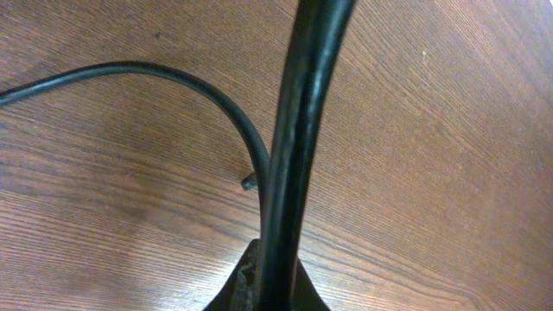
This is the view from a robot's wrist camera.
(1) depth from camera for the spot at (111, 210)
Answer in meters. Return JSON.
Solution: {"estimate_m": 0.165}
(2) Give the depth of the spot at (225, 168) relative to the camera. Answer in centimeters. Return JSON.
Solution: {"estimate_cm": 19.4}
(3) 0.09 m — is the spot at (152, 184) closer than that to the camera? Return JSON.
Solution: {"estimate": false}
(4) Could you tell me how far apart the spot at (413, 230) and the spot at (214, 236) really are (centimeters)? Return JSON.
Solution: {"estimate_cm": 21.6}
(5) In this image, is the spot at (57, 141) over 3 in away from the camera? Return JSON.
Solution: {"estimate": true}
